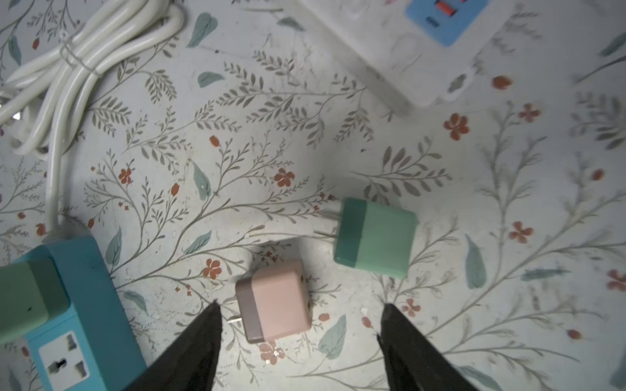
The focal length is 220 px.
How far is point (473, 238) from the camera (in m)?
0.15
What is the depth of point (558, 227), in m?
0.14
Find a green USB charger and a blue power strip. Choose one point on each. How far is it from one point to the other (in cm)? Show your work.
Green USB charger: at (377, 228), depth ~ 13.5 cm
Blue power strip: at (444, 18), depth ~ 12.8 cm
Difference across the image ~ 12.2 cm
Depth difference = 13.5 - 12.8 = 0.7 cm
Distance = sqrt(difference across the image**2 + depth difference**2) = sqrt(12.2**2 + 0.7**2) = 12.2 cm
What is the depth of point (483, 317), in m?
0.15
